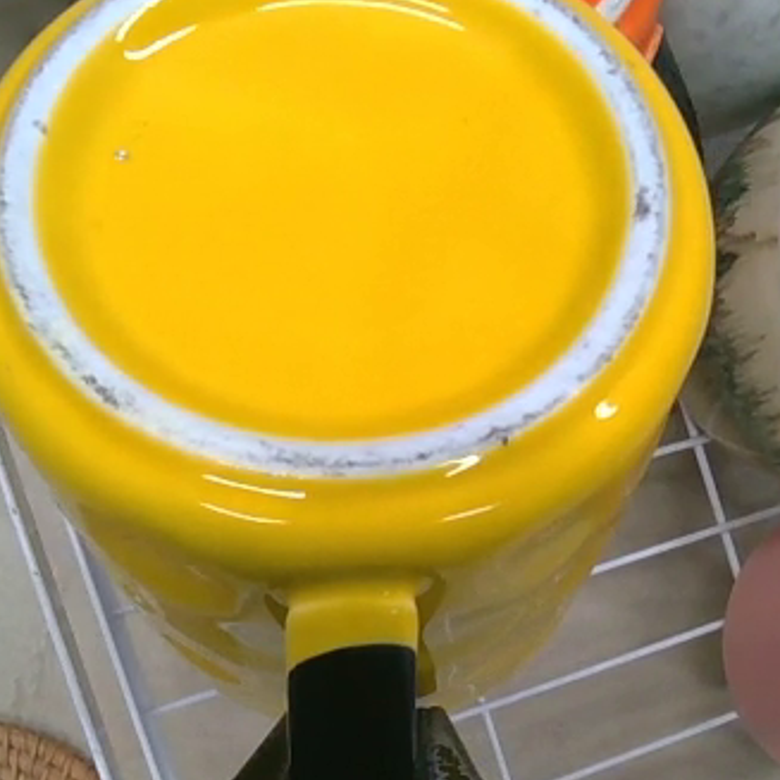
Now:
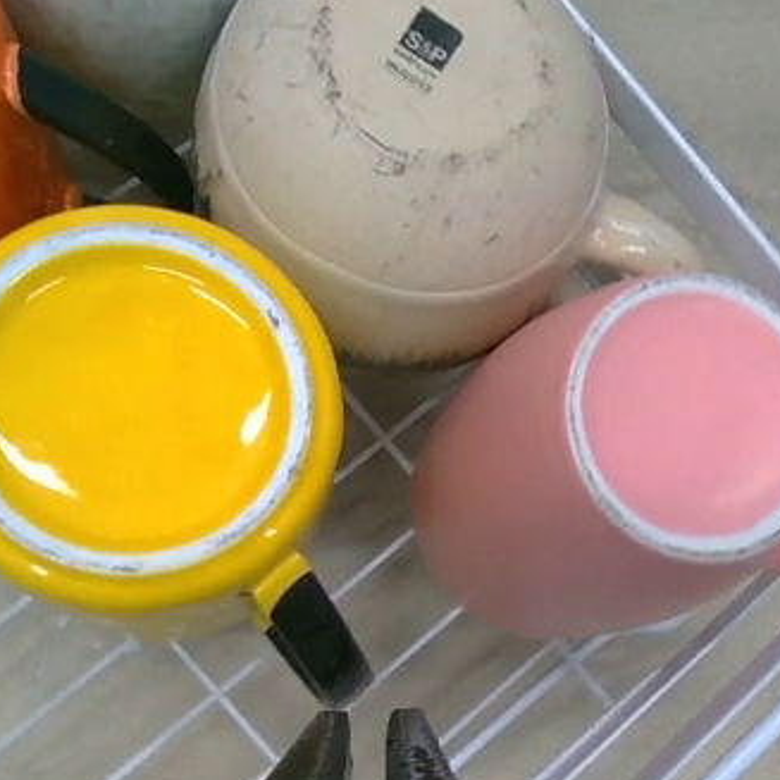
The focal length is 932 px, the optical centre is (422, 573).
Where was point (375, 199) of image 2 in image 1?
out of view
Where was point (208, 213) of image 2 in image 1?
[727, 269]
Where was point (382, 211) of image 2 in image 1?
out of view
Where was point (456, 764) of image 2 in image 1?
out of view
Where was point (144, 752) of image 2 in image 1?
hidden
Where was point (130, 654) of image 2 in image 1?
hidden
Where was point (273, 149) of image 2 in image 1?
out of view
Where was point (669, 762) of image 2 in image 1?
out of view
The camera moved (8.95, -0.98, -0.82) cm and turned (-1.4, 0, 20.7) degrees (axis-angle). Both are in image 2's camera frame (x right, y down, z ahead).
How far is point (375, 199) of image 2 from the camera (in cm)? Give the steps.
Same point in image 1: out of view, so can't triangulate
Estimated depth ~ 19.1 cm
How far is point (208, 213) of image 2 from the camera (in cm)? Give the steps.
Same point in image 1: (727, 269)
Lens distortion: small
With the camera's turn undone = (727, 269) rotated by (1.4, 0, -20.7) degrees = (597, 155)
Parallax in x = 597 - 208 = 389 px
Pixels from centre = 597 - 422 = 175 px
Depth = (focal length * move right - pixels from centre * move ahead) / parallax = (932 * 8.95 - 175 * (-0.82)) / 389 = (8341.4 - (-143.5)) / 389 = 8484.9 / 389 = 21.8 cm
